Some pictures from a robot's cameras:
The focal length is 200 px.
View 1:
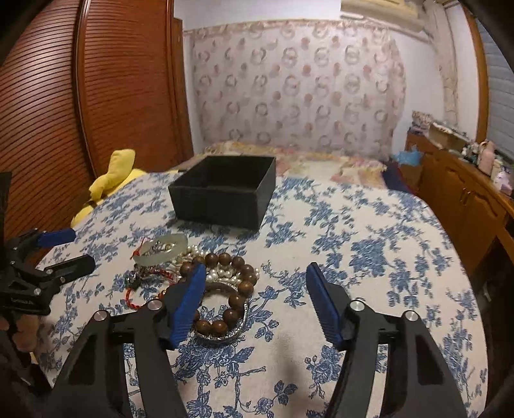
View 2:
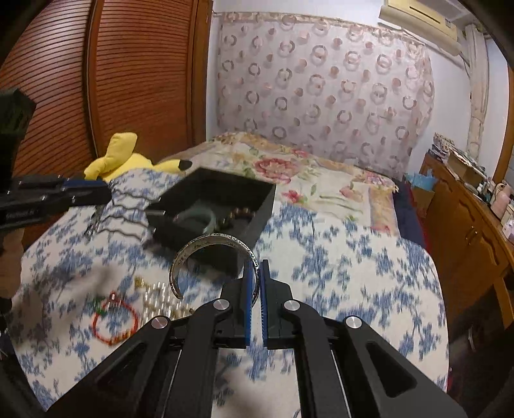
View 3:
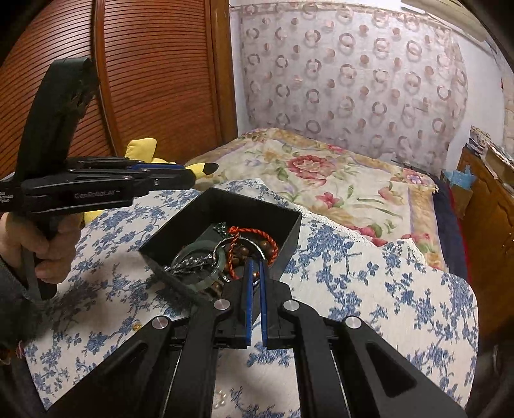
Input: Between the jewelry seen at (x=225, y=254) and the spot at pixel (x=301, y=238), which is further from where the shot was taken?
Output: The spot at pixel (x=301, y=238).
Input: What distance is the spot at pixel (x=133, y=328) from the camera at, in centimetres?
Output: 16.3cm.
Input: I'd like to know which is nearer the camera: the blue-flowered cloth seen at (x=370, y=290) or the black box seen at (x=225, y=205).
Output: The blue-flowered cloth.
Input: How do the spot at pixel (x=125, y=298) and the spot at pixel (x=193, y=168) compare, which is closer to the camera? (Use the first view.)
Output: The spot at pixel (x=125, y=298).
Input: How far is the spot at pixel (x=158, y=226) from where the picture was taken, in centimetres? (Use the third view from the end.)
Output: 27.5cm.
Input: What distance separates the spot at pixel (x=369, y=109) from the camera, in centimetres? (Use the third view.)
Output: 139.9cm.
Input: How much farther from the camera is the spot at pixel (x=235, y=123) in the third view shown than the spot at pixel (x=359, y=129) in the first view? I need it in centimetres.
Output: 37.8cm.
